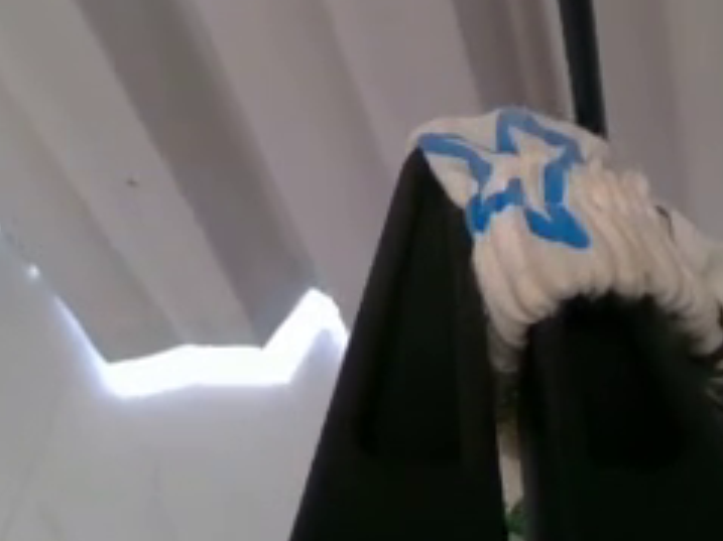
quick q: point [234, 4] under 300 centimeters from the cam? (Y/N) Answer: Y
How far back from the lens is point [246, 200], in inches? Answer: 55.3 inches
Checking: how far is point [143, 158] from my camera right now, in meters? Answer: 1.309 meters
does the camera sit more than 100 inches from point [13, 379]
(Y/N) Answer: N
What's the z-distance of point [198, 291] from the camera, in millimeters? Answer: 1510 millimeters
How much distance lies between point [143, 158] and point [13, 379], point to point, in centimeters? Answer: 54.3 centimeters
